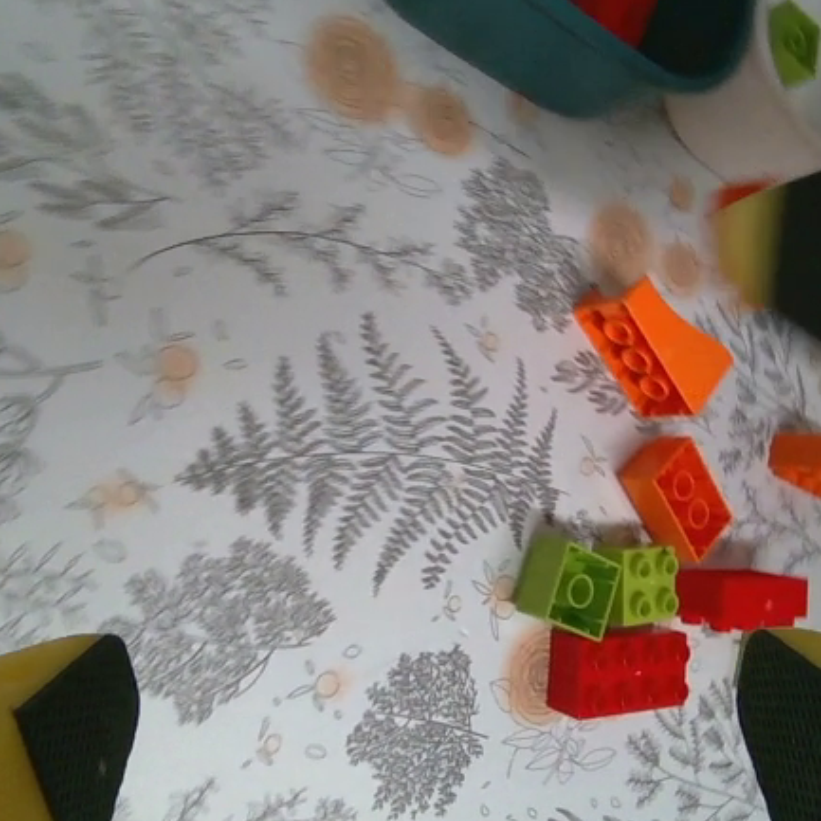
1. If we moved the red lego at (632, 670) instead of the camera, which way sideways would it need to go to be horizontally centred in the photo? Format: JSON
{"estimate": "left"}
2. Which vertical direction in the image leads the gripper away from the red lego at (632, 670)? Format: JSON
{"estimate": "up"}
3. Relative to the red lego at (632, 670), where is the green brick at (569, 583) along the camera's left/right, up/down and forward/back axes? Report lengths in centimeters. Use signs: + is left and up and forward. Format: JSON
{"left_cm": 3.0, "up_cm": 4.1, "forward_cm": -1.8}
